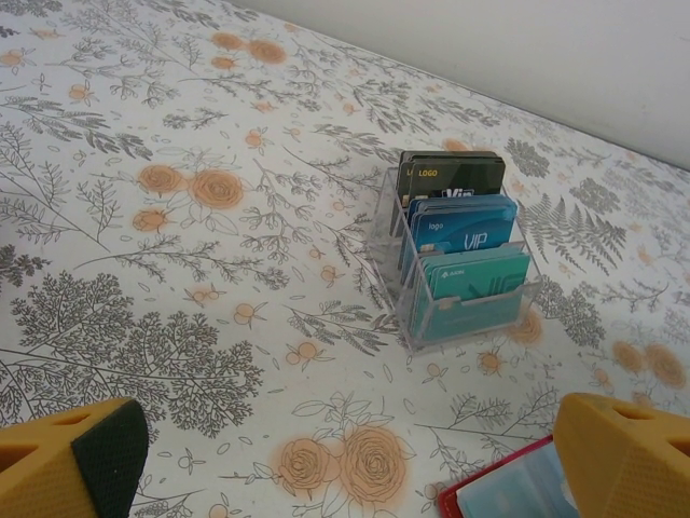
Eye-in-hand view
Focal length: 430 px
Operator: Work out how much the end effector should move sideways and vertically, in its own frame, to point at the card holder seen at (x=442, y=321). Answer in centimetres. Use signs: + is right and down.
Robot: [6.6, 9.1]
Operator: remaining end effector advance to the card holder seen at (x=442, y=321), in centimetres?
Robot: 17.6
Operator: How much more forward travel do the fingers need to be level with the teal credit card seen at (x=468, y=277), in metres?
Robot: 0.189
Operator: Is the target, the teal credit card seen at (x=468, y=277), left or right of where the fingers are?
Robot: right
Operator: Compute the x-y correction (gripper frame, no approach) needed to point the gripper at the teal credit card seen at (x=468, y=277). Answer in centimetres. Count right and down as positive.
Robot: [8.4, 6.4]
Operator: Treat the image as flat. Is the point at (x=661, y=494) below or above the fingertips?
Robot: below
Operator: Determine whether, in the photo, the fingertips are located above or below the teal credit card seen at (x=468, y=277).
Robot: below
